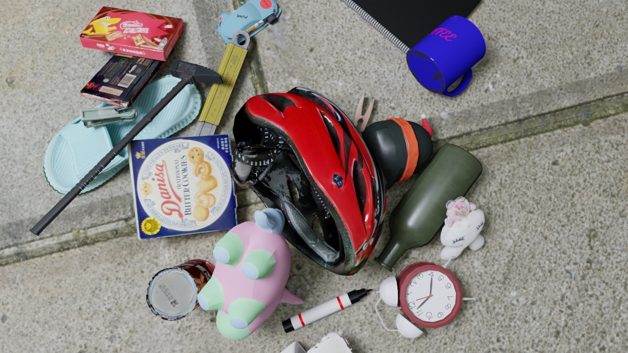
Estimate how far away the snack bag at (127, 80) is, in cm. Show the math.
Edge pixels: (80, 94), (163, 61)
Actual size across the view: about 13.5 cm
Size in pixels = sqrt((163 - 80)^2 + (94 - 61)^2) = 89 px
Focal length: about 450 px
Distance = focal length * actual size / size in pixels = 450 * 13.5 / 89 = 68.3 cm
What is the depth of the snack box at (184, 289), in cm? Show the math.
Edge pixels: (151, 310), (213, 265)
Actual size across the view: about 11.0 cm
Size in pixels = sqrt((213 - 151)^2 + (310 - 265)^2) = 77 px
Distance = focal length * actual size / size in pixels = 450 * 11.0 / 77 = 64.3 cm
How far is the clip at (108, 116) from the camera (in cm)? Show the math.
Edge pixels: (80, 119), (137, 111)
Actual size across the view: about 8.2 cm
Size in pixels = sqrt((137 - 80)^2 + (119 - 111)^2) = 58 px
Distance = focal length * actual size / size in pixels = 450 * 8.2 / 58 = 63.6 cm
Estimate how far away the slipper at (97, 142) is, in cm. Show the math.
Edge pixels: (49, 185), (194, 85)
Actual size across the view: about 27.1 cm
Size in pixels = sqrt((194 - 49)^2 + (185 - 85)^2) = 176 px
Distance = focal length * actual size / size in pixels = 450 * 27.1 / 176 = 69.3 cm
